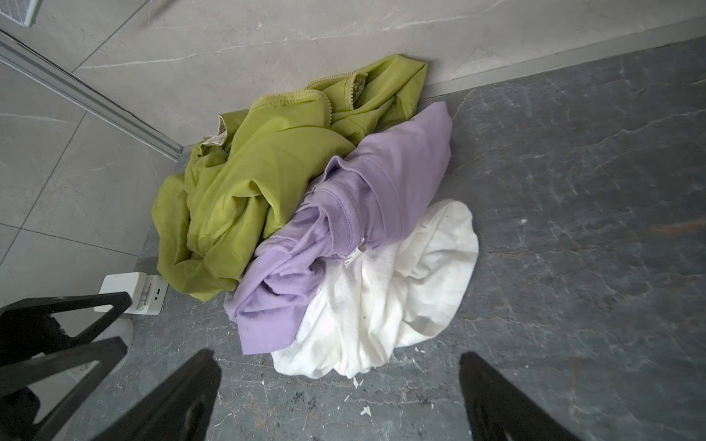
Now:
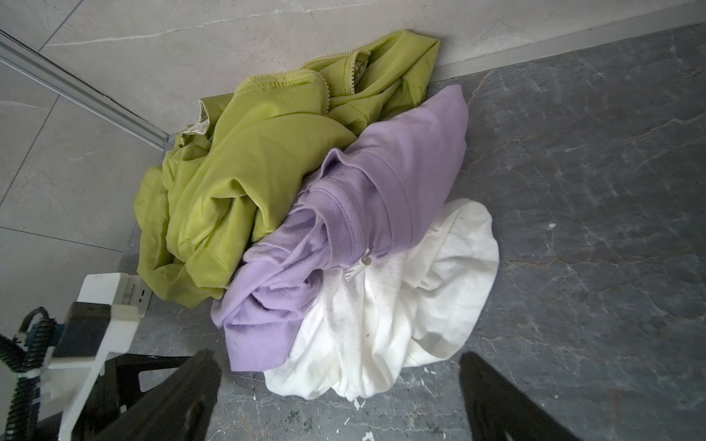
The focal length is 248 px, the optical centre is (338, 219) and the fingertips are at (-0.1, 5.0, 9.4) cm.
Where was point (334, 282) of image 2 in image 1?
[335, 271]
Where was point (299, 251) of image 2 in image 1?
[305, 240]
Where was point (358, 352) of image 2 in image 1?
[356, 330]
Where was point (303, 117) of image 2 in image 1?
[309, 130]
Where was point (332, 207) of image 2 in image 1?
[333, 203]
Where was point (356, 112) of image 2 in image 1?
[355, 125]
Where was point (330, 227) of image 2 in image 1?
[331, 219]
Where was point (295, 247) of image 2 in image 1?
[301, 237]
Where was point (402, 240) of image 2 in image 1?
[393, 233]
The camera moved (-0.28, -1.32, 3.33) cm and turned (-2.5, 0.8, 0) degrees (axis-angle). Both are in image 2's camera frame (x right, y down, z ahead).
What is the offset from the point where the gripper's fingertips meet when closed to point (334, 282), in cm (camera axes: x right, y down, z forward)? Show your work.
Same point in image 1: (335, 271)
Lens distortion: small
With the camera's turn undone = (335, 271) rotated by (2.5, -0.8, 0) degrees = (332, 260)
Shift in y = 260 - 282 = -22 px
Pixels from centre = 260 - 219 = 41 px
Depth = (focal length * move down - pixels from centre * move ahead) / shift = (248 * (-1.32) - 41 * 3.33) / (-22) = (-327.36 - 136.53) / (-22) = -463.89 / (-22) = 21.1 cm
Right of the camera ~ -0.4 cm
Down from the camera ~ 5.0 cm
Offset = (right, down, depth) - fingertips = (-0.4, 5.0, 21.1) - (-0.1, 5.0, 9.4) = (-0.3, 0.0, 11.7) cm
Between the fingers? no
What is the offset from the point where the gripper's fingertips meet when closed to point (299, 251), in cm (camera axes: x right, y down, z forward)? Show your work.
Same point in image 1: (305, 240)
Lens distortion: small
With the camera's turn undone = (305, 240) rotated by (2.5, -0.8, 0) degrees = (302, 229)
Shift in y = 229 - 251 = -22 px
Pixels from centre = 229 - 219 = 10 px
Depth = (focal length * move down - pixels from centre * move ahead) / shift = (248 * (-1.32) - 10 * 3.33) / (-22) = (-327.36 - 33.3) / (-22) = -360.66 / (-22) = 16.4 cm
Right of the camera = (x - centre x) * depth / focal length = (299 - 338) * 16.4 / 248 = -2.6 cm
Down from the camera = (y - centre y) * depth / focal length = (251 - 219) * 16.4 / 248 = 2.1 cm
Offset = (right, down, depth) - fingertips = (-2.6, 2.1, 16.4) - (-0.1, 5.0, 9.4) = (-2.5, -2.9, 7.0) cm
Between the fingers? no
